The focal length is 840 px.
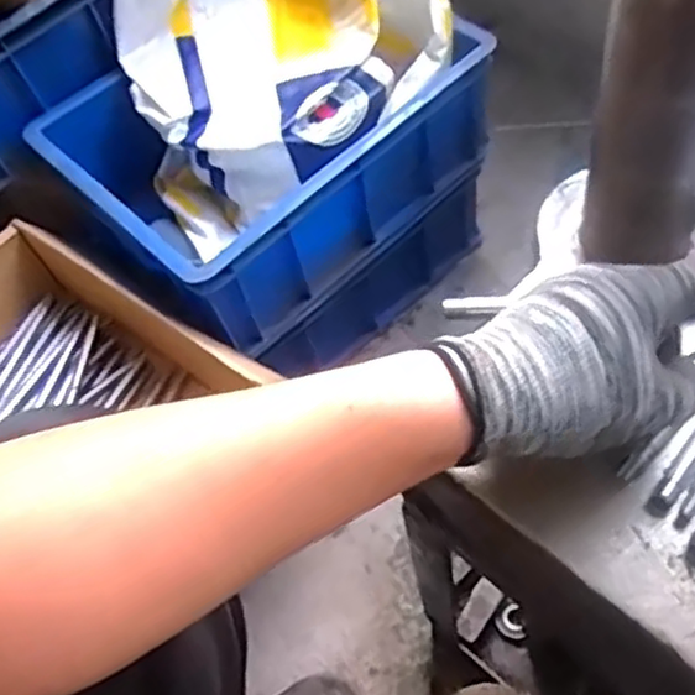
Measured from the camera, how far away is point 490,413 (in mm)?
347

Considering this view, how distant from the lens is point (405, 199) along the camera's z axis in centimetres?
87.7

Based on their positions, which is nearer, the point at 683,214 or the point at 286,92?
the point at 683,214

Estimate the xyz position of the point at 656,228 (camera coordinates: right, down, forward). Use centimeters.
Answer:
(17.1, -6.6, 45.3)

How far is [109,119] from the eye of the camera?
0.880 meters

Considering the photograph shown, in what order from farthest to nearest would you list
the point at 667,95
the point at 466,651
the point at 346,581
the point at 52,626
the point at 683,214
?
the point at 346,581, the point at 466,651, the point at 683,214, the point at 667,95, the point at 52,626

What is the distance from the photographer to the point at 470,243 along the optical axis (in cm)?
102.8

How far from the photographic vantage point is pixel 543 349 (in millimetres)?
361

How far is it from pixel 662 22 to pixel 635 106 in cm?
5.5

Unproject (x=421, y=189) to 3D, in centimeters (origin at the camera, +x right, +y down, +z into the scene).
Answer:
(7.9, -16.6, 88.5)

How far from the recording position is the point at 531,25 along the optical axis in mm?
1206

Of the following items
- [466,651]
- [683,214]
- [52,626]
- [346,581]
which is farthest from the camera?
[346,581]

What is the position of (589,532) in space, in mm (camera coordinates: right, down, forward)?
(122, 93, 413)

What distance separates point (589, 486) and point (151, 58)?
26.57 inches

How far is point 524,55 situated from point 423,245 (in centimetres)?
47.2

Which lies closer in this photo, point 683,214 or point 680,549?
point 680,549

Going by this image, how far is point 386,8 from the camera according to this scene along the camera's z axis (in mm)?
856

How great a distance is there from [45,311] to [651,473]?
68.5 centimetres

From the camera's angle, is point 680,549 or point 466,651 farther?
point 466,651

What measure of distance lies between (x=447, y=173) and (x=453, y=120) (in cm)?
6.1

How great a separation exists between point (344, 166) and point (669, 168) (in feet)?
1.330

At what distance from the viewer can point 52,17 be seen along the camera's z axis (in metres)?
0.809

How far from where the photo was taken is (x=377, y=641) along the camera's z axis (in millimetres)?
825
